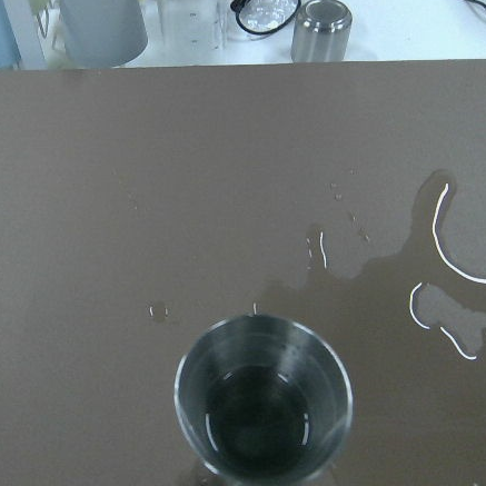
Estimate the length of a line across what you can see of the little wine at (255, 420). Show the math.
True span ~ 3.2 cm
Opposite edges: (207, 428), (308, 413)
Span in the image = sqrt((308 - 207)**2 + (428 - 413)**2) = 102 px
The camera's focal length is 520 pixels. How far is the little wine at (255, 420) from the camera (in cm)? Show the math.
Depth = focal length * true span / span in the image = 520 * 3.2 / 102 = 16.3 cm
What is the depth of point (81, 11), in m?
0.418
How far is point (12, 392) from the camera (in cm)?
26.3
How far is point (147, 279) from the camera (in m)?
0.297
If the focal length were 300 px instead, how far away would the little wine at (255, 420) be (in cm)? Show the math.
Depth = focal length * true span / span in the image = 300 * 3.2 / 102 = 9.4 cm
